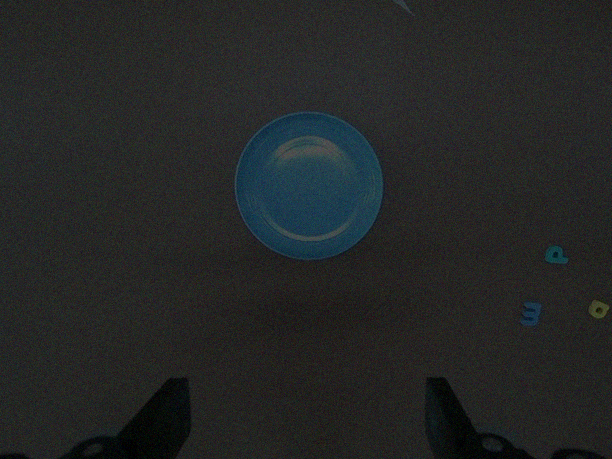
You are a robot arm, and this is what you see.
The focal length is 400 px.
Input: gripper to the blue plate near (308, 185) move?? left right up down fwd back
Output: 2.5 cm to the left, 9.6 cm up and 39.8 cm forward
